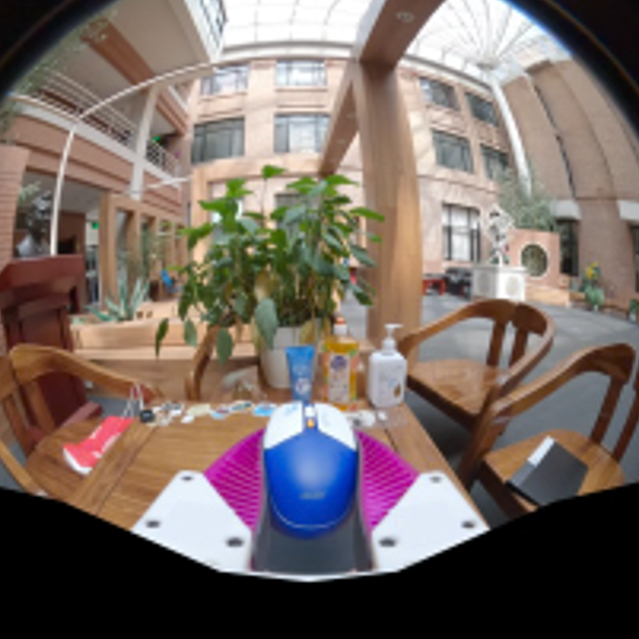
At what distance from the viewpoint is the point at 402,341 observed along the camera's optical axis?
52.44 inches

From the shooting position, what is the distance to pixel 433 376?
1.159 m

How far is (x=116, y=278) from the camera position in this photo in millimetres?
4658

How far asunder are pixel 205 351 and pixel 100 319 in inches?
103.46

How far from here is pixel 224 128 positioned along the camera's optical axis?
5686 millimetres

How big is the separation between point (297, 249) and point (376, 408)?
66.1 centimetres

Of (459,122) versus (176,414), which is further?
(459,122)

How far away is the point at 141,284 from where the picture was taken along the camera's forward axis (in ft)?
9.184

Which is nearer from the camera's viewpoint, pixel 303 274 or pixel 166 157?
pixel 303 274

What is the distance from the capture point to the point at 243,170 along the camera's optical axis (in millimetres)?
4458

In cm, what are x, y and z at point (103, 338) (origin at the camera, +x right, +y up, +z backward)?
(-205.4, -16.1, -204.7)

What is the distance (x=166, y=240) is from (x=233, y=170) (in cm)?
275.9

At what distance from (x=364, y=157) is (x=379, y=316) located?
113.8 centimetres

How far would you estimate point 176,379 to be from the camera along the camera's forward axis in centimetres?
160.1

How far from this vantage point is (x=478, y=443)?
24.70 inches

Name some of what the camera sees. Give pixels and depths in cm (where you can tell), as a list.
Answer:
- blue mouse (309, 475)
- wooden counter (176, 462): 42.0 cm

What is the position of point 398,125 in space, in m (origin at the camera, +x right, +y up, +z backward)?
(0.550, 1.317, -1.481)

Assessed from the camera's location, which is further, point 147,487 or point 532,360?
point 532,360
